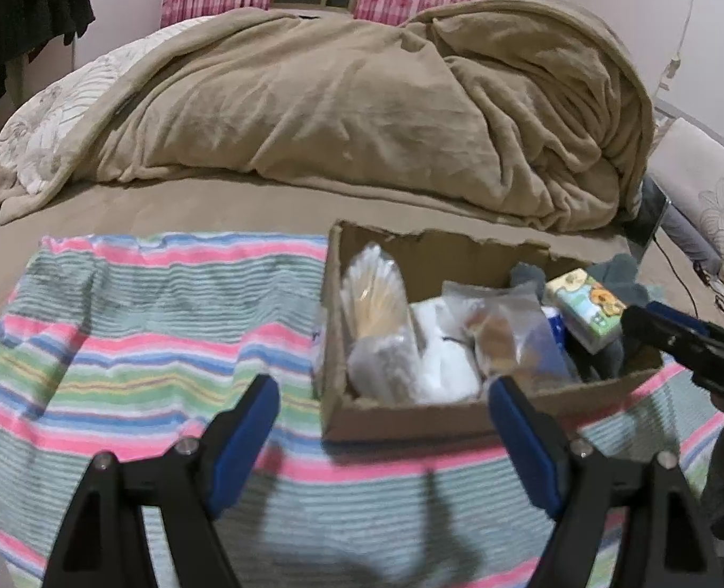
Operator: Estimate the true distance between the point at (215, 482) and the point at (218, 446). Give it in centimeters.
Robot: 1.2cm
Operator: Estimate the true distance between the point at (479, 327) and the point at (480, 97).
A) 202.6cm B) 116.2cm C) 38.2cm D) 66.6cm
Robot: C) 38.2cm
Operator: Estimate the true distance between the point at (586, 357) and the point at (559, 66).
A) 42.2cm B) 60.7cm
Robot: A) 42.2cm
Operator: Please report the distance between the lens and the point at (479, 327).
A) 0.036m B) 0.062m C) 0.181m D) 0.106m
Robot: C) 0.181m
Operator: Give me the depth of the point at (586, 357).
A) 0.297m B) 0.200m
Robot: B) 0.200m
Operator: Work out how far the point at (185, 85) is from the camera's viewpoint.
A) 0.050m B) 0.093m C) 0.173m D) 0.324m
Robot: D) 0.324m
